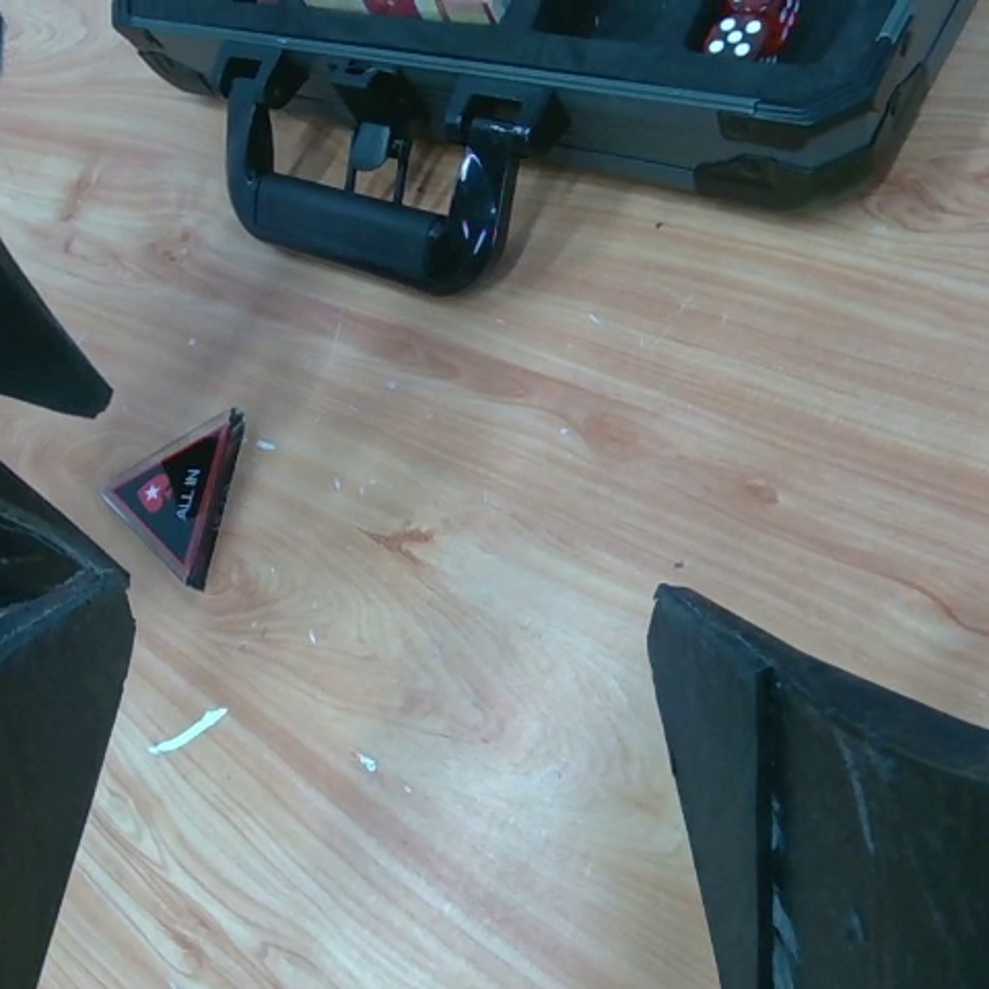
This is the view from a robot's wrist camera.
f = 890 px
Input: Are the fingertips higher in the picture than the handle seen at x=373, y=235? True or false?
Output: false
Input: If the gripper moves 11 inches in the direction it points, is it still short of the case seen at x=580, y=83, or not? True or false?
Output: false
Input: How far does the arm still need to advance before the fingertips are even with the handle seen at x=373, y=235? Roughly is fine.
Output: approximately 7 inches
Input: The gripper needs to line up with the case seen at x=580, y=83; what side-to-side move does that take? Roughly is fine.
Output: right: 2 inches
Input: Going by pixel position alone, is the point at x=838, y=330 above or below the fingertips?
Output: above
